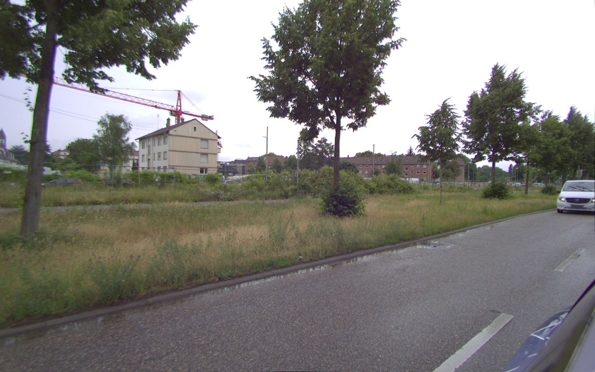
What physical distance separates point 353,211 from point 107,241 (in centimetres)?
840

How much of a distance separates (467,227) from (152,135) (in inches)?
2423

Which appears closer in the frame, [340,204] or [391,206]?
[340,204]

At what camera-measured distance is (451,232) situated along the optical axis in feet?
31.7

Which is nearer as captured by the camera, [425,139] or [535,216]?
[535,216]

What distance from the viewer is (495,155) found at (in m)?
25.8

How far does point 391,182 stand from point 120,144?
142ft

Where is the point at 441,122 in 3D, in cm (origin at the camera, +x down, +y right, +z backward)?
(-362, 929, -1937)

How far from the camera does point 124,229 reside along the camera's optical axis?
29.6 ft

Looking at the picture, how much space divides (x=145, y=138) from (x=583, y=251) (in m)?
71.5

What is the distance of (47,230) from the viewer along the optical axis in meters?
6.93

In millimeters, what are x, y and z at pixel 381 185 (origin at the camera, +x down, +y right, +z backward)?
(332, 9102, -31617)

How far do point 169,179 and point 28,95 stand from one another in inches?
1250

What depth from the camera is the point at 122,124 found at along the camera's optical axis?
5334 cm

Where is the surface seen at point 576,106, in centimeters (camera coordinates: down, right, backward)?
(-1057, 4085, -4439)

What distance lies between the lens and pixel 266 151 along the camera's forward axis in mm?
45030

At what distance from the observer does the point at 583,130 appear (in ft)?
141

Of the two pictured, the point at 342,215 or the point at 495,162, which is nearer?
the point at 342,215

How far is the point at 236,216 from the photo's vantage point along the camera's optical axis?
38.2 feet

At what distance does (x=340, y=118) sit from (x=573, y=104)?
165 feet

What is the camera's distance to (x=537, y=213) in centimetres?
1585

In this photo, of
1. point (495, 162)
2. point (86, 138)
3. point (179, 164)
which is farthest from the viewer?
point (179, 164)

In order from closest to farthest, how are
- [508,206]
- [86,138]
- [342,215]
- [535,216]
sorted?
[342,215]
[535,216]
[508,206]
[86,138]
